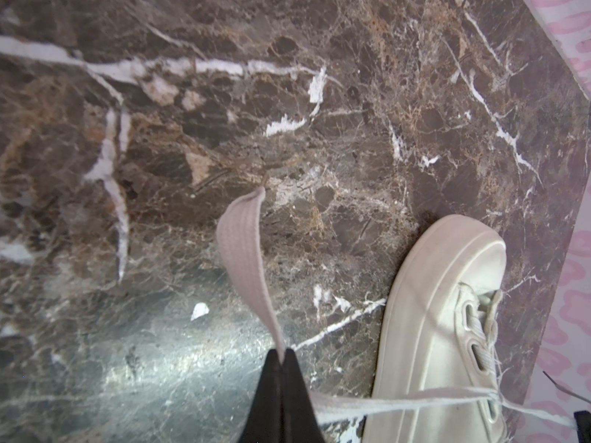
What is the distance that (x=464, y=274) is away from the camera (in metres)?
0.208

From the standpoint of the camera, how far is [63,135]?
0.094m

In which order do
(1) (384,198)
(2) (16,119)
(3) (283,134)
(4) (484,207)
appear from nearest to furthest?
(2) (16,119) < (3) (283,134) < (1) (384,198) < (4) (484,207)

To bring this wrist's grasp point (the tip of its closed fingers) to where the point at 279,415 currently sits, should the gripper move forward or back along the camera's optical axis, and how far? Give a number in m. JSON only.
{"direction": "back", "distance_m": 0.028}

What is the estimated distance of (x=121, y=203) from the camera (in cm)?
10.8

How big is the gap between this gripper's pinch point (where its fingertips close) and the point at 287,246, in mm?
78

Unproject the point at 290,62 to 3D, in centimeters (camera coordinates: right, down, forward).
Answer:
(-0.4, -8.5, 14.2)

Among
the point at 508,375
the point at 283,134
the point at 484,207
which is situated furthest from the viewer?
the point at 508,375

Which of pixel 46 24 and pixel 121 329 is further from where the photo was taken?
pixel 121 329

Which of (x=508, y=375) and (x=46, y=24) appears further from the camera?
(x=508, y=375)

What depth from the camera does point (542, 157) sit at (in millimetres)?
379

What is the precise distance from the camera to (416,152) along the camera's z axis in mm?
221

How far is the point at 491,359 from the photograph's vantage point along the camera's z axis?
20.9 centimetres

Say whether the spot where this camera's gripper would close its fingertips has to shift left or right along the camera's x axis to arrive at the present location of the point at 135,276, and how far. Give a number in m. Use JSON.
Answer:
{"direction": "left", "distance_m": 0.071}

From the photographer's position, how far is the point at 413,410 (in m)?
0.216

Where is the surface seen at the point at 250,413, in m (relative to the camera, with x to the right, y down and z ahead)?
(-0.012, 0.047, 0.065)

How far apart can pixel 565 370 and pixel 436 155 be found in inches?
26.92

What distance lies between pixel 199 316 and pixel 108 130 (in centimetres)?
9.8

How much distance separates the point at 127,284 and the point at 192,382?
0.069m

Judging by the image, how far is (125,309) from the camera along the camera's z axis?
0.116m

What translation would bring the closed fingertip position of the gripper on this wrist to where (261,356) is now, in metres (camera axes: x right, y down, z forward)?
(-0.016, 0.035, 0.073)

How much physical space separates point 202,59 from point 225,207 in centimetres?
6.9

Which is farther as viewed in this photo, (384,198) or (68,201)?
(384,198)

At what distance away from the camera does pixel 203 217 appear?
0.130m

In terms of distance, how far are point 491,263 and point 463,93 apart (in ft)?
0.483

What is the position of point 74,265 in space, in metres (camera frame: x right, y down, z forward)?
(-0.097, 0.018, 0.102)

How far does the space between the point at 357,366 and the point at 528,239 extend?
1.203 feet
